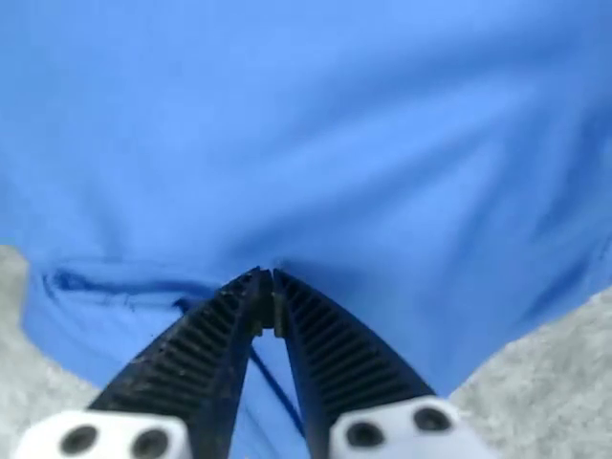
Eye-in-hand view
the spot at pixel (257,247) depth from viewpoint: 13.1 cm
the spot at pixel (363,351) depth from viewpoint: 9.6 cm
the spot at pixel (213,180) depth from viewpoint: 12.3 cm
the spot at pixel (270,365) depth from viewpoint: 14.5 cm
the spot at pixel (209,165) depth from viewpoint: 12.1 cm
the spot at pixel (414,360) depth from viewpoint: 14.6 cm
